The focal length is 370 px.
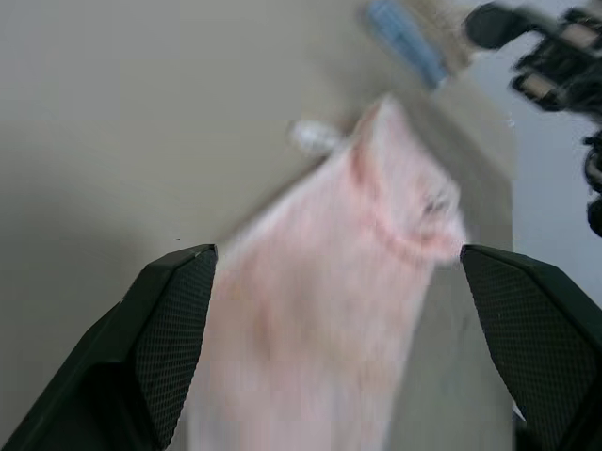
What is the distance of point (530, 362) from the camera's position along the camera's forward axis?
0.072 meters

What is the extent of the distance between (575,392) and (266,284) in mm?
142

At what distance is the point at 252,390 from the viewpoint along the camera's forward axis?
15.6 centimetres

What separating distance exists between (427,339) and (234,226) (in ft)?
0.479

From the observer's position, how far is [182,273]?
0.078m

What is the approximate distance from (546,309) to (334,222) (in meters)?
0.178

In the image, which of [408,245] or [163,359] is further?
[408,245]

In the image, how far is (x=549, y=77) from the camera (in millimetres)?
254

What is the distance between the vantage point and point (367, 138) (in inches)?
11.70

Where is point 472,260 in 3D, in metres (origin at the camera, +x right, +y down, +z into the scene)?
(0.046, 0.009, 0.098)

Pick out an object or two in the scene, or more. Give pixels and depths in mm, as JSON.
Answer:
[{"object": "towel", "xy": [329, 311], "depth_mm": 203}]

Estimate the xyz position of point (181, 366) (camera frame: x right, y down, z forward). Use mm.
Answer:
(-25, 29, 76)

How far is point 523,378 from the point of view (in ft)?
0.242

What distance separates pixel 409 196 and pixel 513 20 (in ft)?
0.461

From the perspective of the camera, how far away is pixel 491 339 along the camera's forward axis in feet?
0.287

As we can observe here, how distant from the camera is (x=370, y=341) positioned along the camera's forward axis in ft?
0.690

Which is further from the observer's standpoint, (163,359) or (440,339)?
(440,339)

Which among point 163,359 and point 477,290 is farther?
point 477,290
